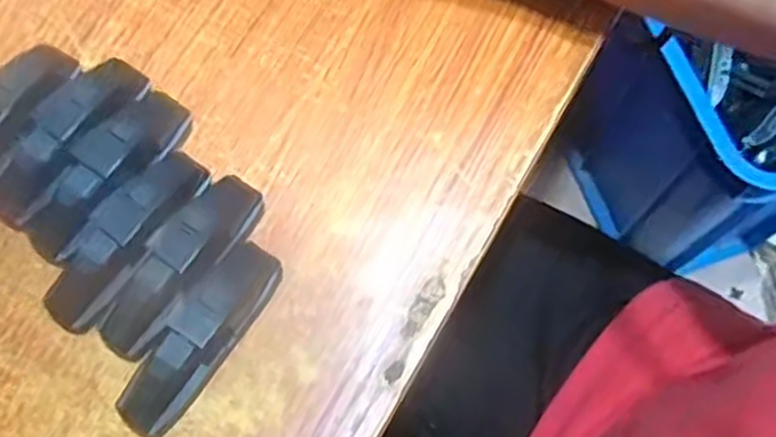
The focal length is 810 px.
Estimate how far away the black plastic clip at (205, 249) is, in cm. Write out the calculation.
Opposite edges: (247, 184), (105, 343)
Physical size ≈ 7.7 cm
Size in the image = √((247 - 105)² + (343 - 184)²) = 213 px
Depth = focal length · physical size / size in the image = 810 · 7.7 / 213 = 29.3 cm
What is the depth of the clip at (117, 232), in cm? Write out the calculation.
Opposite edges: (185, 154), (52, 317)
Physical size ≈ 7.7 cm
Size in the image = √((185 - 52)² + (317 - 154)²) = 210 px
Depth = focal length · physical size / size in the image = 810 · 7.7 / 210 = 29.7 cm
